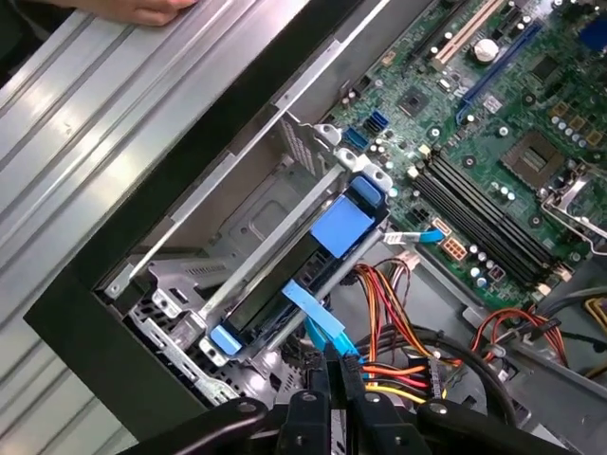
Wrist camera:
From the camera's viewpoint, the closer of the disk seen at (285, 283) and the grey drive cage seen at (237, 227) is the disk.
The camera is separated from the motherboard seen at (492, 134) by 329 millimetres.
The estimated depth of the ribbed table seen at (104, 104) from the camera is 375 millimetres.
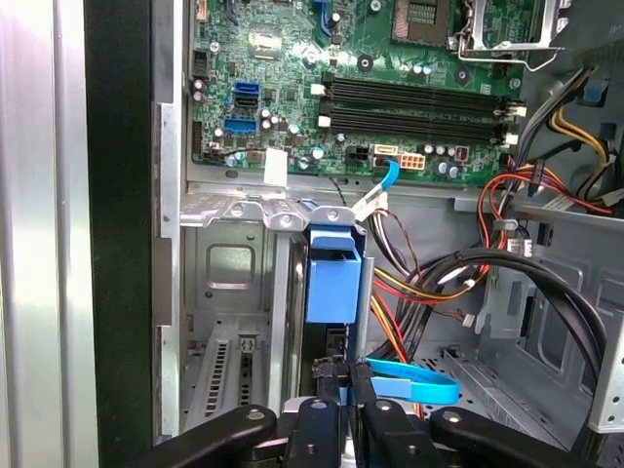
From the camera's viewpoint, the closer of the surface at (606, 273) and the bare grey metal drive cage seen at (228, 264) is the surface at (606, 273).
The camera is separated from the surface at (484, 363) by 335 millimetres.
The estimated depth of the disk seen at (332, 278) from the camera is 156 millimetres.
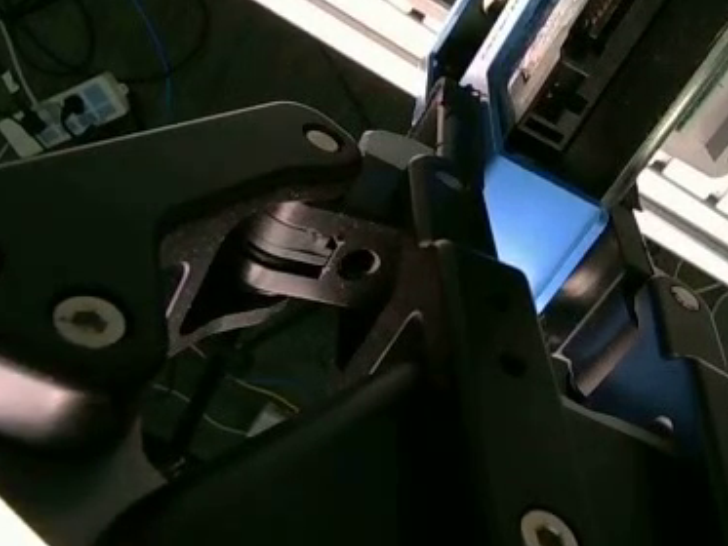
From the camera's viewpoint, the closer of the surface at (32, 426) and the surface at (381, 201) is the surface at (32, 426).
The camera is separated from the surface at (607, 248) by 130 millimetres.
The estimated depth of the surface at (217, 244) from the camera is 99 millimetres.
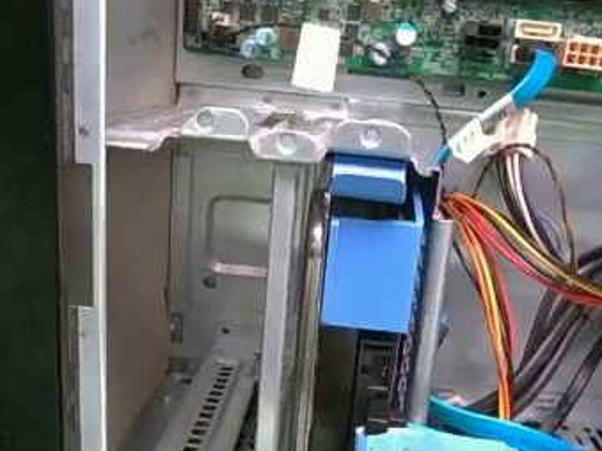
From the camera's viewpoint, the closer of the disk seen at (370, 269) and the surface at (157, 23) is the disk seen at (370, 269).
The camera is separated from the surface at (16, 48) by 141 millimetres.
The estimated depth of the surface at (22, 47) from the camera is 141 millimetres.
